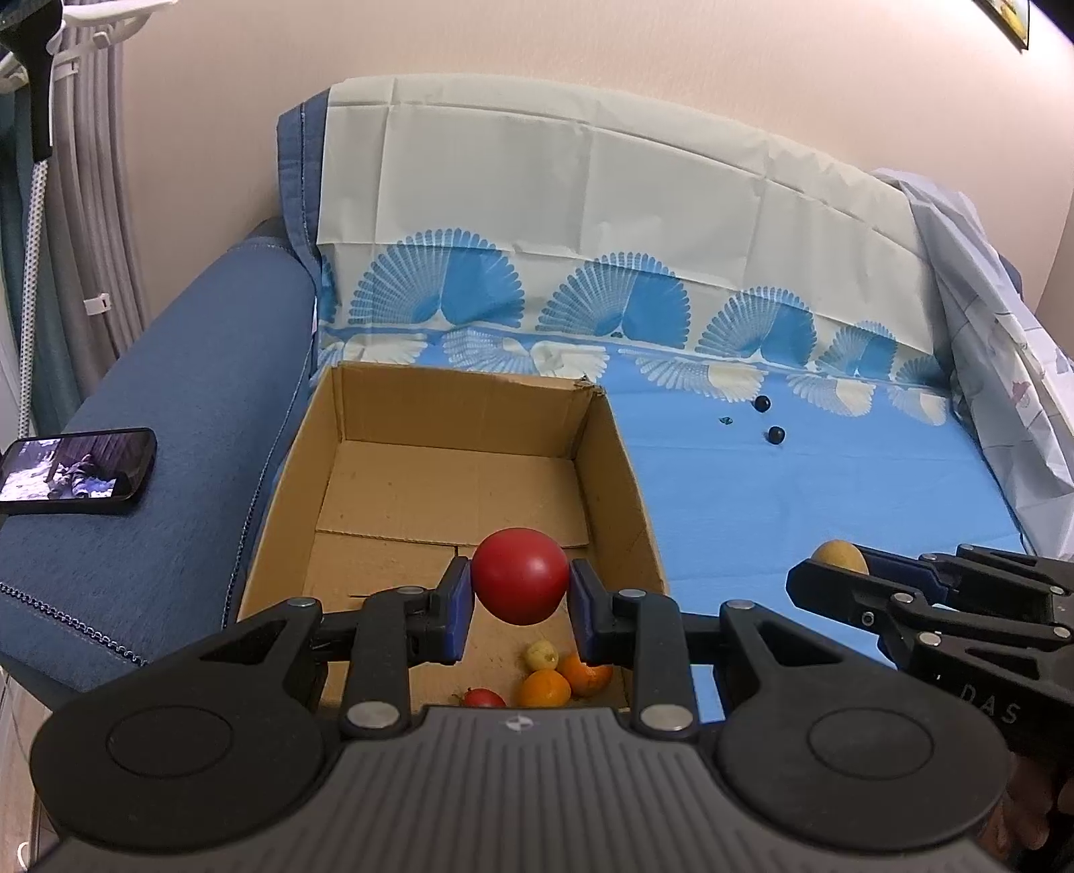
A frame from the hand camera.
Pretend the robot grabs the orange at (546, 689) and brings it to the black phone. Does the gripper carry it left or right in the frame? Return JSON. -> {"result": "left"}
Based on the image, is the red round fruit at (520, 571) less than 1.7 centimetres across? Return JSON. -> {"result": false}
Which way does the black phone have to go in the picture to reach the orange at (546, 689)? Up or down? Return JSON. -> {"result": "down"}
Would getting the red round fruit at (520, 571) to the orange at (546, 689) involve moving it closer to the camera or farther from the camera? Return JSON. -> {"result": "farther"}
In the frame, is the red round fruit at (520, 571) to the right or to the left of the black phone? Return JSON. -> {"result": "right"}
Which way, left or right, should the black phone be dragged across the image to reach the cardboard box at (408, 465)? Return JSON. -> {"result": "right"}
